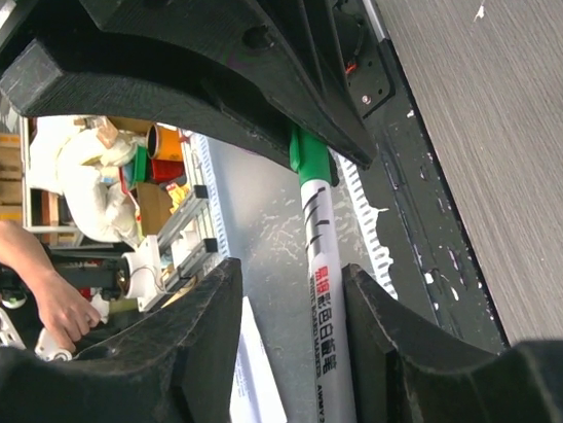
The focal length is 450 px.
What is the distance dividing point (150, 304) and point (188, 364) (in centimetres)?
106.0

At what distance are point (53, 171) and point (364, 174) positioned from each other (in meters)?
3.214

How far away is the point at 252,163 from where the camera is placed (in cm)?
76.2

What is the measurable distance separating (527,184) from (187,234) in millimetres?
725

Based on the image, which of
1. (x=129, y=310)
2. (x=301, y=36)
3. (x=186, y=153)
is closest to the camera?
(x=301, y=36)

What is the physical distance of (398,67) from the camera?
1.639ft

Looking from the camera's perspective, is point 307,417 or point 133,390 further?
point 307,417

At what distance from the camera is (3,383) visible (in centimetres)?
3.4

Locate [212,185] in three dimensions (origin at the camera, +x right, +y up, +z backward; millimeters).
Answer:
(-137, 51, -895)

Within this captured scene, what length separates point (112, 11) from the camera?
0.086 metres

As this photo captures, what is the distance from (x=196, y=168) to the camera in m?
0.954

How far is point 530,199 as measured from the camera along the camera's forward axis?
37.3 centimetres

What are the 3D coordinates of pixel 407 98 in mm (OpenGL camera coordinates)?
(140, 125, -486)

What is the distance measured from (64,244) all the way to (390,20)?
354.9 cm

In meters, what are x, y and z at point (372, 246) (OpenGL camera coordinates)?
(0.109, -0.042, -0.527)

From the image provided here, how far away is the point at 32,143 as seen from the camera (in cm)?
339.7

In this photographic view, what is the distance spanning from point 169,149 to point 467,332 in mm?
2756

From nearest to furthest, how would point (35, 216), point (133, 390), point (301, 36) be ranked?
1. point (133, 390)
2. point (301, 36)
3. point (35, 216)

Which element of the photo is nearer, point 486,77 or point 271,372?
point 486,77

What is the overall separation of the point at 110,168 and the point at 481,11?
304.1 cm

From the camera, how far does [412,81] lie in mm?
481

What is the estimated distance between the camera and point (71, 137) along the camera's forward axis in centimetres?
324.2

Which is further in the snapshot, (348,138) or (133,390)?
(348,138)
